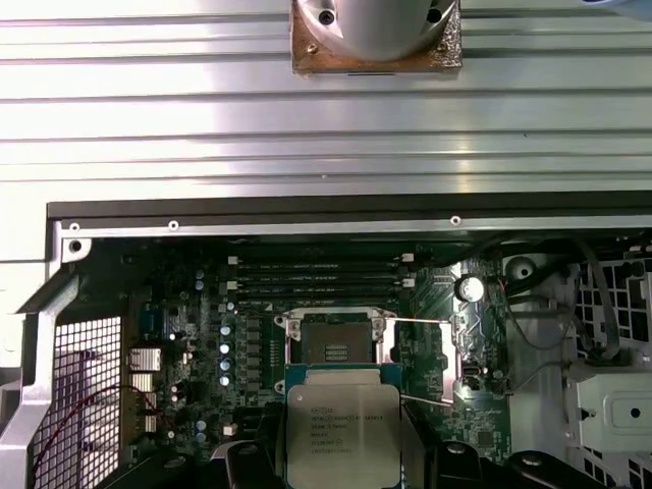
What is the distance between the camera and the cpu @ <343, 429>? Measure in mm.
144 millimetres.
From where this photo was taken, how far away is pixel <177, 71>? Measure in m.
0.381 metres.
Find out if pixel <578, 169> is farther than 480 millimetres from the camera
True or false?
False.
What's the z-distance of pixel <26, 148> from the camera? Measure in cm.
37.6 centimetres.
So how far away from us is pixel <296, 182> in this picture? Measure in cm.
37.1 centimetres.
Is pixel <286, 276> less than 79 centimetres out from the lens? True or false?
True.
